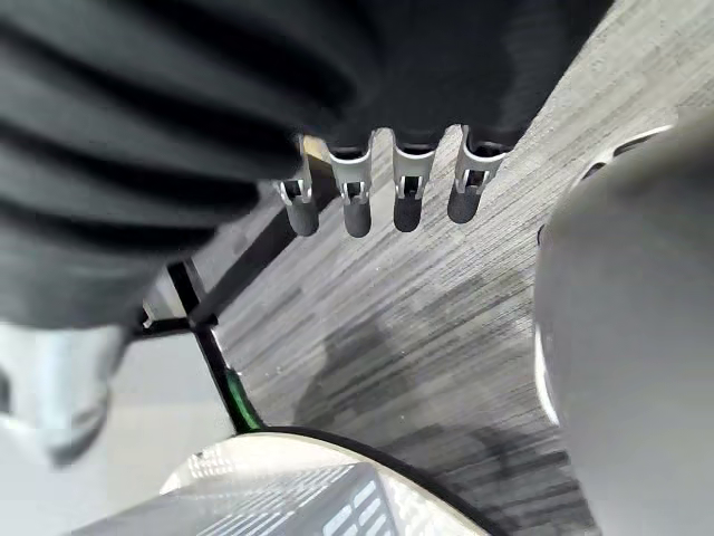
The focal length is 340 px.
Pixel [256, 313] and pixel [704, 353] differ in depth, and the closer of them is pixel [704, 353].
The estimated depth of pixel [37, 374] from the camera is 12.9 centimeters.
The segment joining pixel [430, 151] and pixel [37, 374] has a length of 17.8 centimeters.
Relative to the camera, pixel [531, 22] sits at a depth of 6.7 centimeters.
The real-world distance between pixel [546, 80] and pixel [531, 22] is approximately 2.0 centimeters.
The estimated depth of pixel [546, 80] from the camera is 8.3 centimeters.
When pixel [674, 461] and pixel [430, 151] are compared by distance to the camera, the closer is pixel [674, 461].
